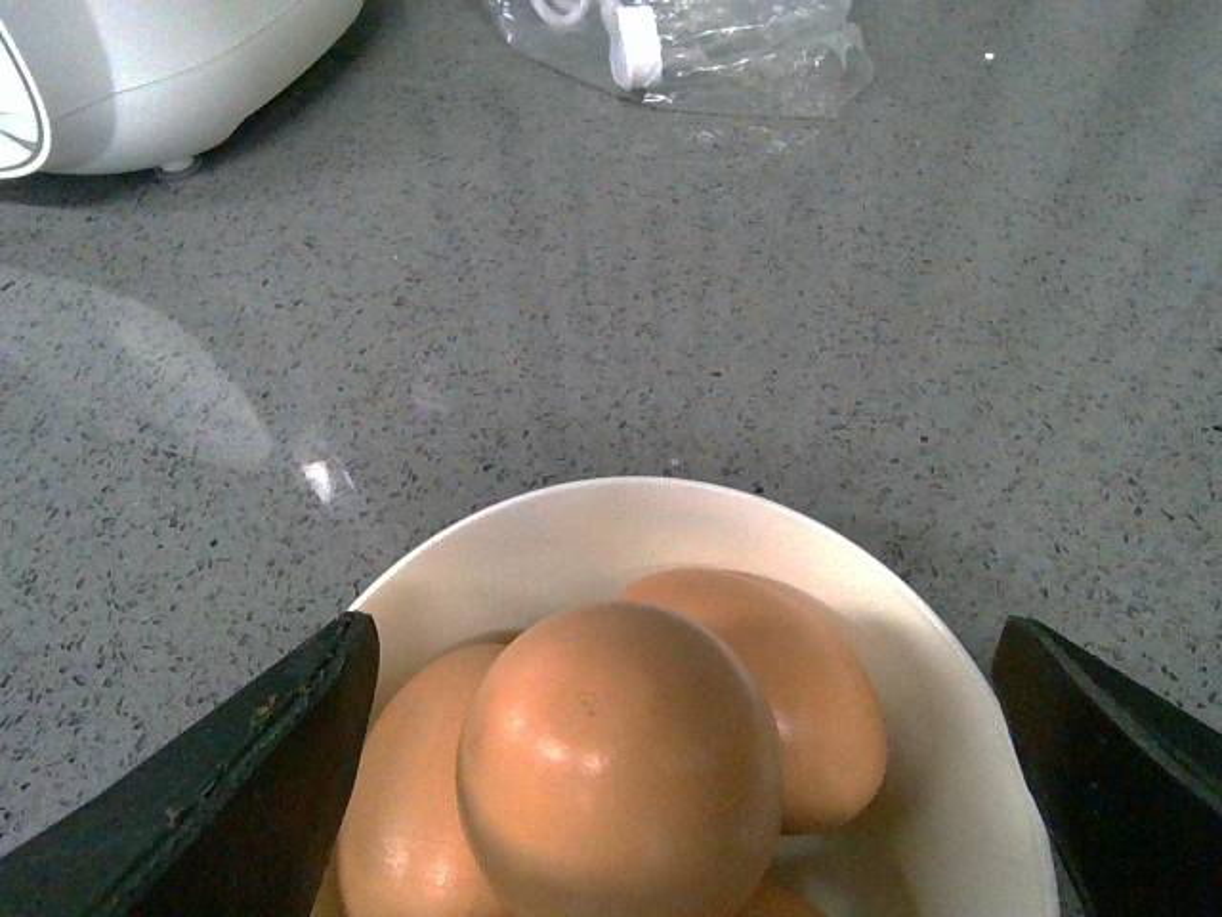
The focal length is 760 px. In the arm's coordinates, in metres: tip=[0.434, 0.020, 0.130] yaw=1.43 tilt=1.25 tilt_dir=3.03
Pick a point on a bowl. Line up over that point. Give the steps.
Bowl: pixel (506, 549)
Where the gripper would land: (672, 638)
Gap right in the picture ≈ -0.030 m
Gap up in the picture ≈ 0.033 m
Picture right, in the arm's axes = (cos(yaw), sin(yaw)) = (cos(1.43), sin(1.43)) = (0.140, 0.990)
Picture up, in the arm's axes = (-sin(yaw), cos(yaw)) = (-0.990, 0.140)
Move = gap right * picture right + gap up * picture up = -0.030 * (0.140, 0.990) + 0.033 * (-0.990, 0.140) = (-0.037, -0.025) m
Target = tip + move = (0.434, 0.020) + (-0.037, -0.025) = (0.397, -0.005) m
Distance to move = sqrt((-0.037)^2 + (-0.025)^2) = 0.045 m
Lined up to begin with (within 0.02 m)? 0.045 >= 0.02, so no
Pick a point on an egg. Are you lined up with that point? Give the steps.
Egg: pixel (621, 755)
Where the gripper would land: (672, 638)
Gap right in the picture ≈ -0.006 m
Gap up in the picture ≈ -0.021 m
Picture right, in the arm's axes = (cos(yaw), sin(yaw)) = (cos(1.43), sin(1.43)) = (0.140, 0.990)
Picture up, in the arm's axes = (-sin(yaw), cos(yaw)) = (-0.990, 0.140)
Move = gap right * picture right + gap up * picture up = -0.006 * (0.140, 0.990) + (-0.021) * (-0.990, 0.140) = (0.020, -0.009) m
Target = tip + move = (0.434, 0.020) + (0.020, -0.009) = (0.454, 0.011) m
Distance to move = sqrt(0.020^2 + (-0.009)^2) = 0.022 m
Lined up (within 0.02 m)? 0.022 >= 0.02, so no
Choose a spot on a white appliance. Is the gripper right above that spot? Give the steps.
White appliance: pixel (111, 85)
Where the gripper would land: (672, 638)
Gap right in the picture ≈ -0.178 m
Gap up in the picture ≈ 0.209 m
Picture right, in the arm's axes = (cos(yaw), sin(yaw)) = (cos(1.43), sin(1.43)) = (0.140, 0.990)
Picture up, in the arm's axes = (-sin(yaw), cos(yaw)) = (-0.990, 0.140)
Move = gap right * picture right + gap up * picture up = -0.178 * (0.140, 0.990) + 0.209 * (-0.990, 0.140) = (-0.232, -0.147) m
Target = tip + move = (0.434, 0.020) + (-0.232, -0.147) = (0.202, -0.127) m
Distance to move = sqrt((-0.232)^2 + (-0.147)^2) = 0.275 m
Lined up (within 0.02 m)? 0.275 >= 0.02, so no
